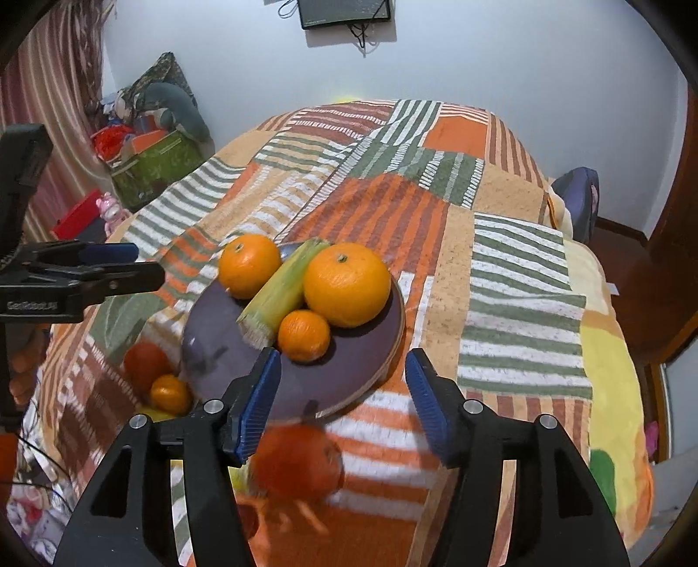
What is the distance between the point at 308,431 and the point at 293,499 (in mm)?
51

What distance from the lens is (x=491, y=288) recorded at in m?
0.22

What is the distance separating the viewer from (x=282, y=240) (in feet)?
0.97

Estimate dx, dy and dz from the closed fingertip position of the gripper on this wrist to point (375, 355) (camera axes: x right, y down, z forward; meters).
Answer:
(0.022, 0.009, 0.052)

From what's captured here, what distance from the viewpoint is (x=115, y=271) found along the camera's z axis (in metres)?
0.11

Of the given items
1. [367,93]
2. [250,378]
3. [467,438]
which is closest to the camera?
[467,438]

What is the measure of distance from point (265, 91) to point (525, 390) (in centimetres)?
151.6

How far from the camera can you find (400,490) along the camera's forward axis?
127 millimetres

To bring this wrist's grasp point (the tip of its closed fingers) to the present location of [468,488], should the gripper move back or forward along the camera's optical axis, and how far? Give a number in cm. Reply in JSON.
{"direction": "back", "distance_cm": 8.6}

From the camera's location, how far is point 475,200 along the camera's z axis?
34.9 centimetres

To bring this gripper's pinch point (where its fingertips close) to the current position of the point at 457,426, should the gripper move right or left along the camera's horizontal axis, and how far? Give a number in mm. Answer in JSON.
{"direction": "right", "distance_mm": 33}

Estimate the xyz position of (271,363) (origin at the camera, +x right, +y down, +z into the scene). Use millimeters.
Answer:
(-28, 30, 104)

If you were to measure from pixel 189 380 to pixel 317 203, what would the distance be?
26.7cm

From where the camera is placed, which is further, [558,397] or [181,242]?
[181,242]

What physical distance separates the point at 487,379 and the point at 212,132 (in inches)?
68.66

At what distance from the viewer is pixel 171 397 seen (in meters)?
0.16

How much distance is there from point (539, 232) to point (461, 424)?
0.30 metres

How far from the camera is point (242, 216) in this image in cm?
36.5

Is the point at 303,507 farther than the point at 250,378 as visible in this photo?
Yes

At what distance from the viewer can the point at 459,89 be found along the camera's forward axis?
2.878ft

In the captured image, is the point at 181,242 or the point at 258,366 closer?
the point at 258,366

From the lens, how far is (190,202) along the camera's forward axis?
39.2 cm

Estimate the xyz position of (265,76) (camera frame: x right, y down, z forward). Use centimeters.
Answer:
(-38.1, -106.8, 100.6)

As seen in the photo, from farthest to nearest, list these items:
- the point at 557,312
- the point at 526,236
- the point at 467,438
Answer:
the point at 526,236
the point at 557,312
the point at 467,438

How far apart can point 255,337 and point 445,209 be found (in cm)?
26.7

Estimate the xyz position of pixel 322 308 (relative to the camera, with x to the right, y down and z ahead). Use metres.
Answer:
(-0.013, 0.014, 0.191)

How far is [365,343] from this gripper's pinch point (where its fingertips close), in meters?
0.07
